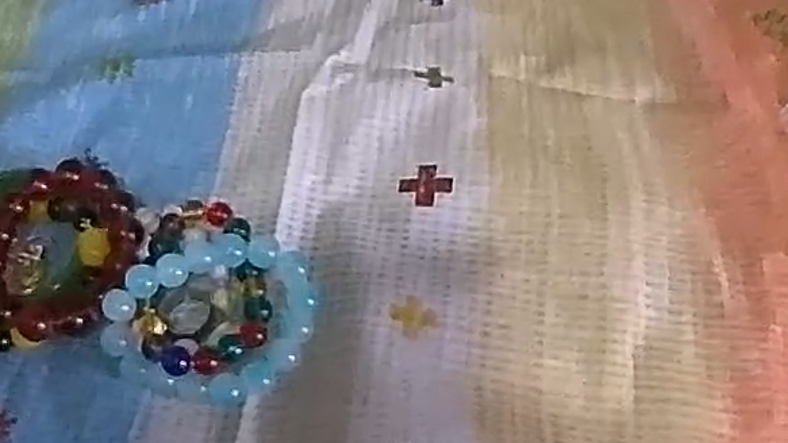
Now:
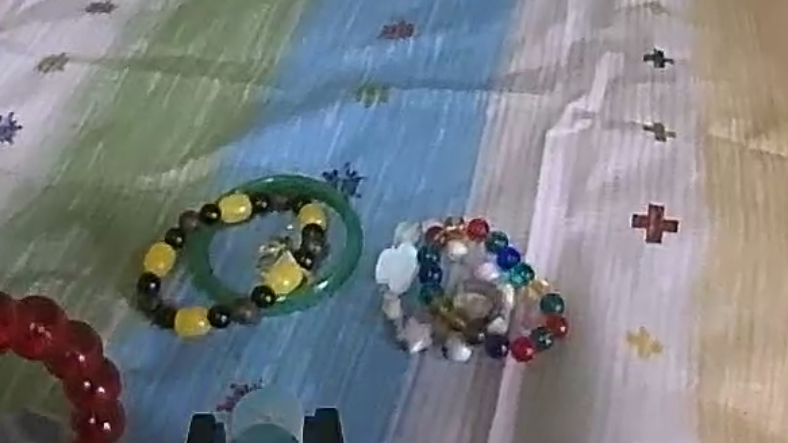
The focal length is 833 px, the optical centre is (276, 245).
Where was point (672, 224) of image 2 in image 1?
[446, 183]
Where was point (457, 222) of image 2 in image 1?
[196, 205]
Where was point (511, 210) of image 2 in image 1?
[261, 182]
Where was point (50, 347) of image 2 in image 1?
moved
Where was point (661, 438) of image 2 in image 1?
[434, 428]
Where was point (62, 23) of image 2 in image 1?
out of view
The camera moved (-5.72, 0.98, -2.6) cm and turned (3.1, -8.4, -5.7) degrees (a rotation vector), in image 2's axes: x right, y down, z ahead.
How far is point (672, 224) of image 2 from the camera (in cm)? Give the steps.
Same point in image 1: (446, 183)
Lens distortion: too large to triangulate
Depth by eye: about 32.2 cm
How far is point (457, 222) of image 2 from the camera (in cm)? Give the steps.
Same point in image 1: (196, 205)
Lens distortion: small
With the camera's turn undone = (196, 205) rotated by (-3.1, 8.4, 5.7) degrees = (320, 249)
Parallax in x = 320 - 457 = -137 px
Pixels from centre = 320 - 276 = 44 px
Depth = (focal length * move right - pixels from centre * move ahead) / parallax = (833 * (-5.72) - 44 * (-2.6)) / (-137) = (-4764.76 - (-114.4)) / (-137) = -4650.36 / (-137) = 33.9 cm
